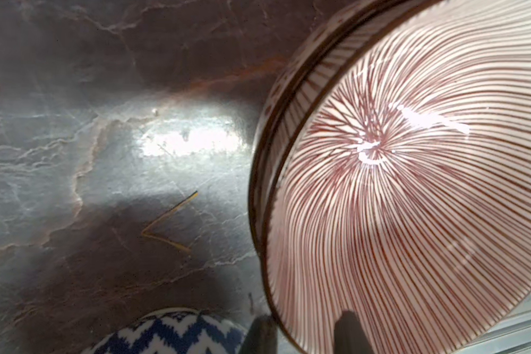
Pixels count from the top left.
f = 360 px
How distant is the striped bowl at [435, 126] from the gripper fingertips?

3.3 in.

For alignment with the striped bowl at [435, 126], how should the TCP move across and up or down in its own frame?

Right: 2.0 in, up: 1.0 in.

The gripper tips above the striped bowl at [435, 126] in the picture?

No.

